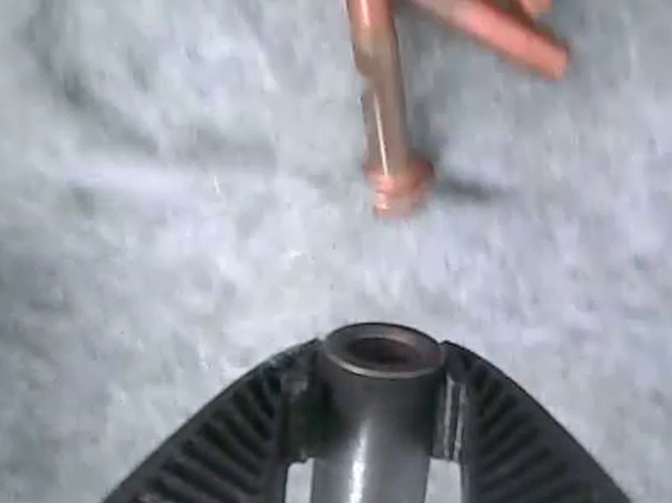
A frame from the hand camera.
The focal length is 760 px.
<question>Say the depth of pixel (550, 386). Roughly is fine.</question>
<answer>I'd estimate 22 cm.</answer>
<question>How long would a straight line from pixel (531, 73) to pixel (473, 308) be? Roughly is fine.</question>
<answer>It comes to 7 cm.</answer>
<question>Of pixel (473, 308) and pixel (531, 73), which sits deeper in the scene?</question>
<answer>Pixel (473, 308) is the farther one.</answer>
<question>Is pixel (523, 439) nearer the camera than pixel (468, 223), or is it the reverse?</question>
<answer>Going with pixel (523, 439).</answer>
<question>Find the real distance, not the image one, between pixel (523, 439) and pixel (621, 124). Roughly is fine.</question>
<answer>10 cm or so.</answer>
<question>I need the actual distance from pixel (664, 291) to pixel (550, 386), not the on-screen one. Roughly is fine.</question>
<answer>That's roughly 4 cm.</answer>
